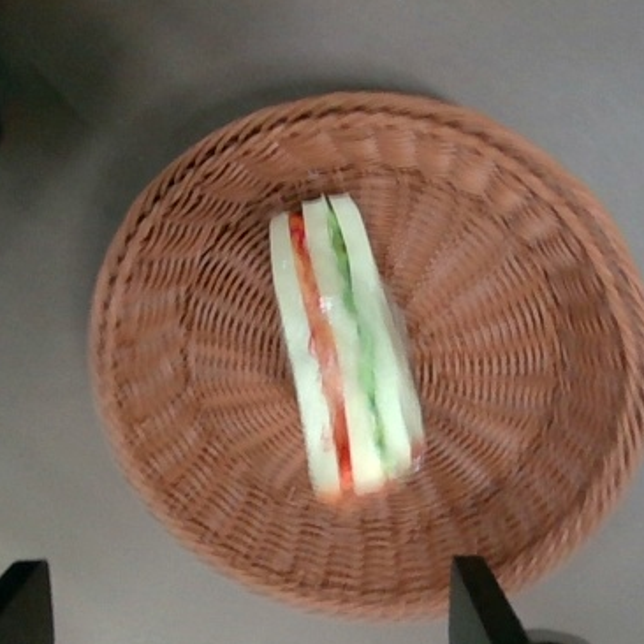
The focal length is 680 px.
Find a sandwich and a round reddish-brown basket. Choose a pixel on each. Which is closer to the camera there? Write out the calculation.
Sandwich: at (343, 347), depth ≈ 31.8 cm
Round reddish-brown basket: at (530, 314), depth ≈ 37.1 cm
Depths: 31.8 < 37.1
Closer: sandwich
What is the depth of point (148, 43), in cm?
36.1
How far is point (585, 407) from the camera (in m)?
0.367
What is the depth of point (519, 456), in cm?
39.8
